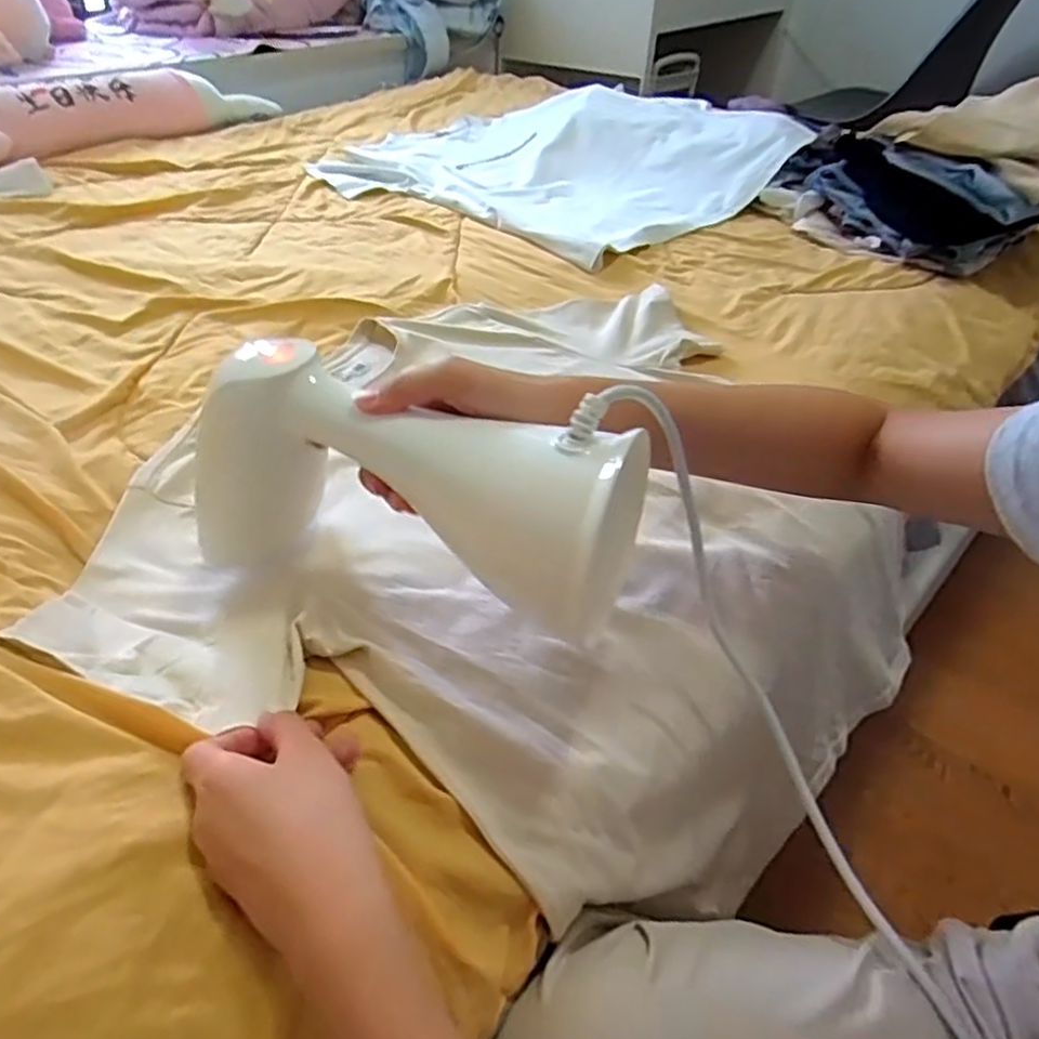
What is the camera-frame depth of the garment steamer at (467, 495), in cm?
42.9
